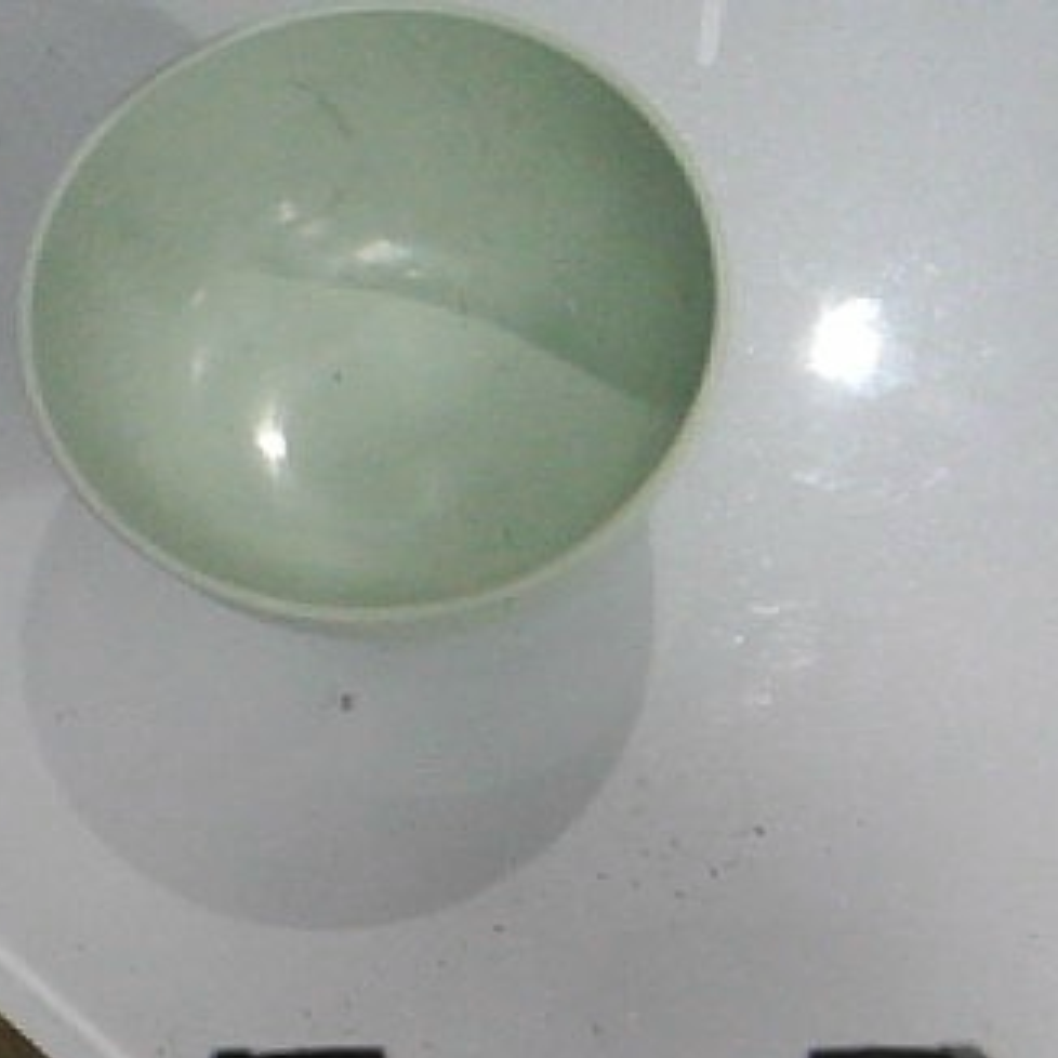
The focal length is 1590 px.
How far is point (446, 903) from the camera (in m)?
0.328
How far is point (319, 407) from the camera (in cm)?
36.4
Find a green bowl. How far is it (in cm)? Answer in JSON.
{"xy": [371, 274], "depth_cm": 37.0}
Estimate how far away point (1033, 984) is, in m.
0.322
